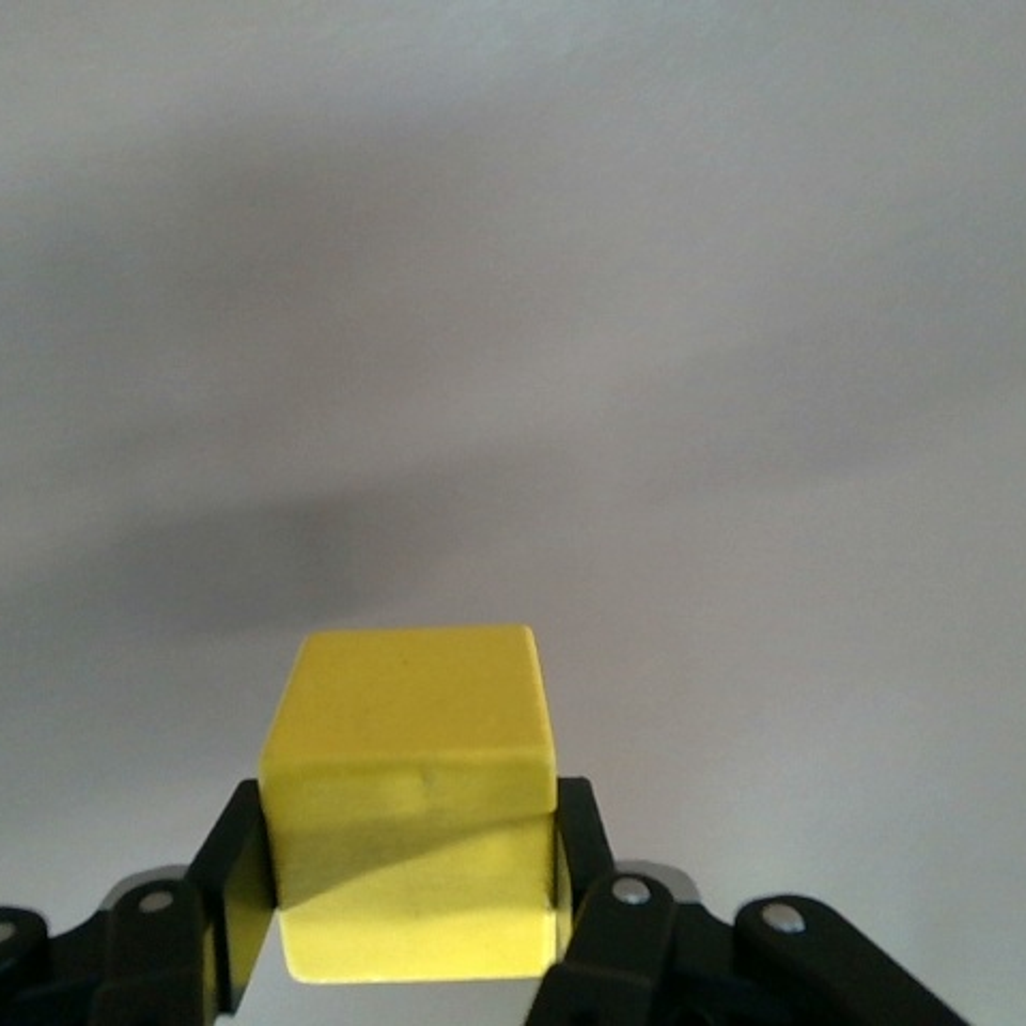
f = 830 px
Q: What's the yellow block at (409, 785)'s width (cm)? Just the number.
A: 4.9
